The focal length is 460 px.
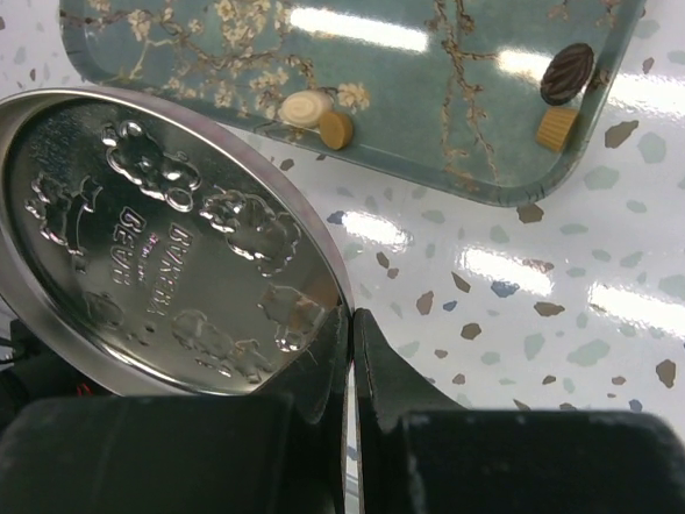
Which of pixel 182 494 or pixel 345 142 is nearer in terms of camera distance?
pixel 182 494

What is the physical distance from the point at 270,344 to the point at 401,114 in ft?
0.686

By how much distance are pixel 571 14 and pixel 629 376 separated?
231 millimetres

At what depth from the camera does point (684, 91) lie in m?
0.250

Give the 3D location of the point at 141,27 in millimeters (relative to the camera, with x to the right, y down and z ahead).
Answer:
(-172, -196, 394)

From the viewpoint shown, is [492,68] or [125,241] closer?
[125,241]

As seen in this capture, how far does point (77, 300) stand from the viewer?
0.604 ft

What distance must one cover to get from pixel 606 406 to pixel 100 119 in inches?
13.35

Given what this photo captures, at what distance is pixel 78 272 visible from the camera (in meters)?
0.175

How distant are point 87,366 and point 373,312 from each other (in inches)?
8.67

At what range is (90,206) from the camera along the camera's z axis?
0.504 ft

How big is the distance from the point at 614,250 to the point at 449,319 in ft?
0.396

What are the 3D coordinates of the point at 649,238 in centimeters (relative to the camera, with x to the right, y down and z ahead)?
(18.9, -1.1, 27.4)

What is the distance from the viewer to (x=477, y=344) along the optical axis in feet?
1.108

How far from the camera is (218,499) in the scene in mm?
30

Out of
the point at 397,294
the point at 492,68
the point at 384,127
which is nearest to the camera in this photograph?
the point at 492,68

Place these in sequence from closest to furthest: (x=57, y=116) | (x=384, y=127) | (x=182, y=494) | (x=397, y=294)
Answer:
(x=182, y=494)
(x=57, y=116)
(x=384, y=127)
(x=397, y=294)

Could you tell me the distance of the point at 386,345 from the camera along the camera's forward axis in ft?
0.352

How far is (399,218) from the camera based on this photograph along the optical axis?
0.341m

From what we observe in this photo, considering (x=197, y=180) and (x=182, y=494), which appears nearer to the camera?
(x=182, y=494)

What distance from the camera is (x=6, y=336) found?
611 millimetres

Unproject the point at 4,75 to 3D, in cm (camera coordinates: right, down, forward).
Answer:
(-35.8, -19.3, 49.2)

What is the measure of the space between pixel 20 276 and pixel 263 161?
0.392 ft
